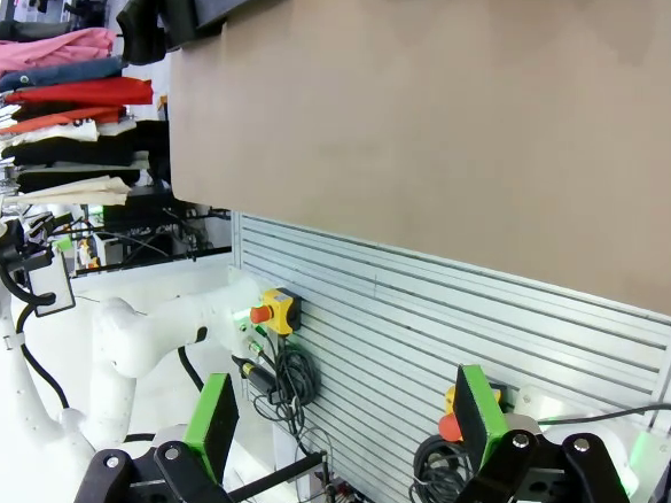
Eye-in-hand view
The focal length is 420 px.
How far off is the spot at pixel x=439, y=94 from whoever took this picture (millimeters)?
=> 410 mm.
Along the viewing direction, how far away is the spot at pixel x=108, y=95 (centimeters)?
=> 168.7 cm.
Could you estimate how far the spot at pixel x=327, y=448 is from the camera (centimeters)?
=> 91.7 cm.
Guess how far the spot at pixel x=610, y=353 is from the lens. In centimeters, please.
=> 42.0 cm.
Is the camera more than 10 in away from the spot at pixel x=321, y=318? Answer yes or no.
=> Yes.
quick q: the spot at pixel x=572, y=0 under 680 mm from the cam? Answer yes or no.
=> Yes.
